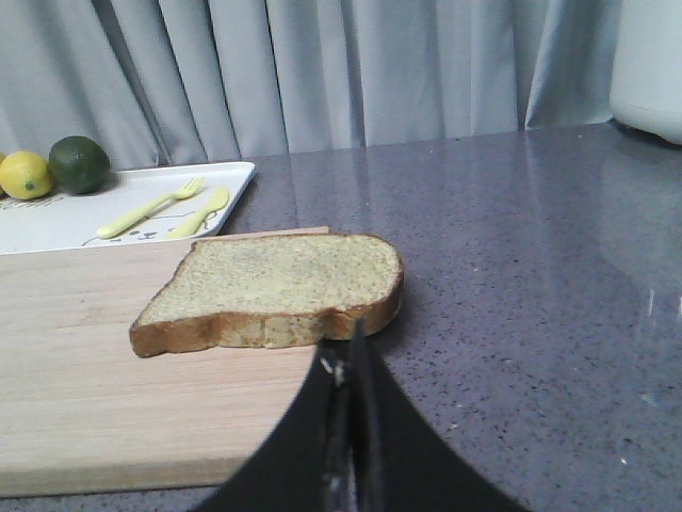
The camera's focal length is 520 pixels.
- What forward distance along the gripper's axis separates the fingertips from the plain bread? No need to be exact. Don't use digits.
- seventeen centimetres
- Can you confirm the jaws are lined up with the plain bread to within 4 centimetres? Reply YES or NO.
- NO
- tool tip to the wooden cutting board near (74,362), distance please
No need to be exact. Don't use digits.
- twenty-two centimetres
